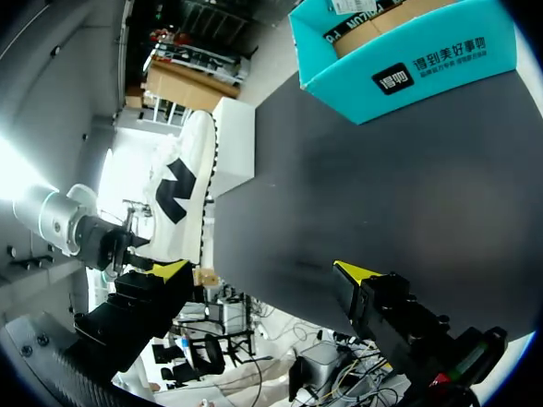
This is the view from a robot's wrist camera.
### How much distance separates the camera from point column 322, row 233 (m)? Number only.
0.40

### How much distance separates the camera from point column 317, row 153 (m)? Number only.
0.43

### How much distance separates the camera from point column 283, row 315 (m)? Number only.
1.55

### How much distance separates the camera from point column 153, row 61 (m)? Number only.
2.16

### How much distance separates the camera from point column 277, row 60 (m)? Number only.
2.14

